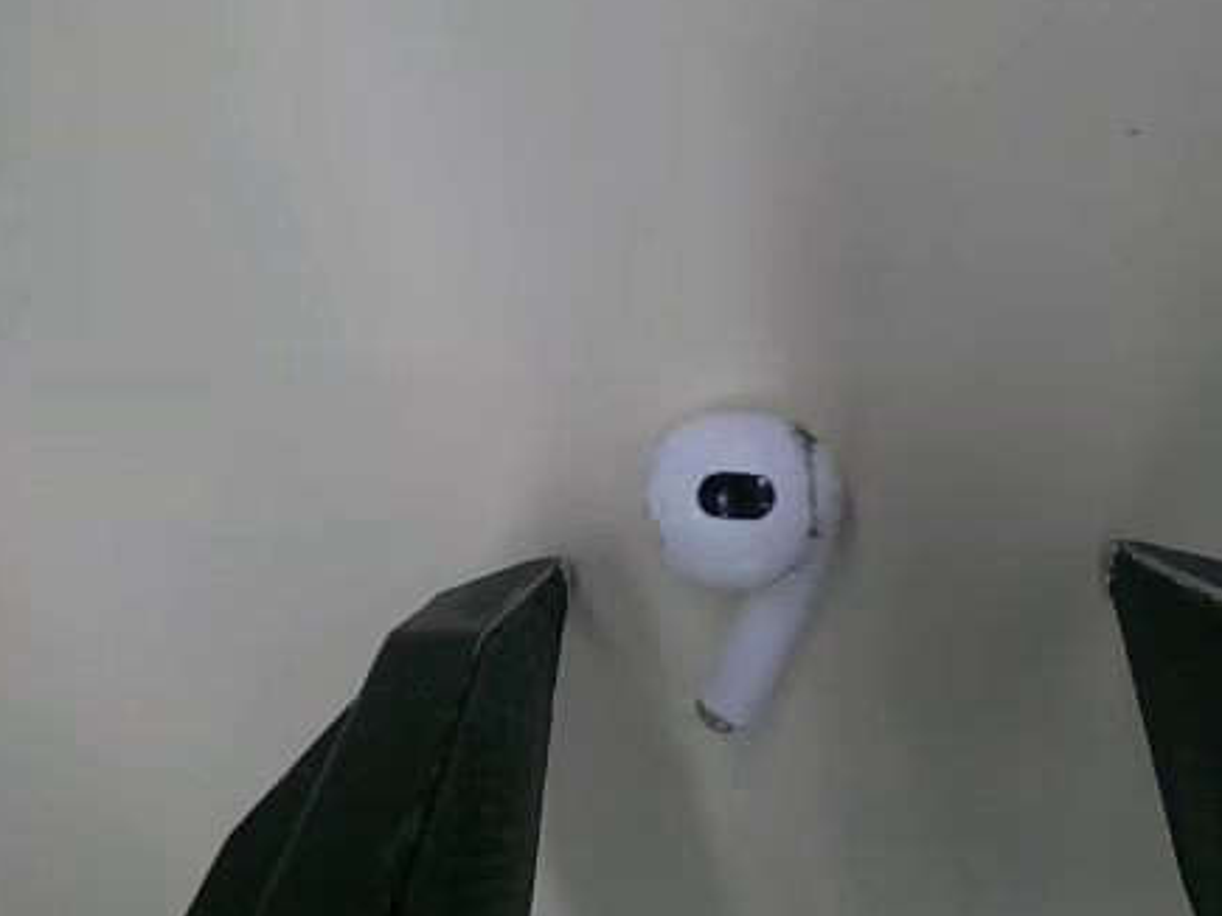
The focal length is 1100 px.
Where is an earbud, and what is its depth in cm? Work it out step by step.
Location: (745, 490)
Edge pixels: (722, 410), (786, 663)
Size in pixels = √((786 - 722)² + (663 - 410)²) = 261 px
True size ≈ 2.7 cm
Depth = focal length · true size / size in pixels = 1100 · 2.7 / 261 = 11.4 cm
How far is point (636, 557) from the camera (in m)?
0.11
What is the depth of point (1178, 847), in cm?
9.3
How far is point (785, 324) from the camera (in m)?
0.10
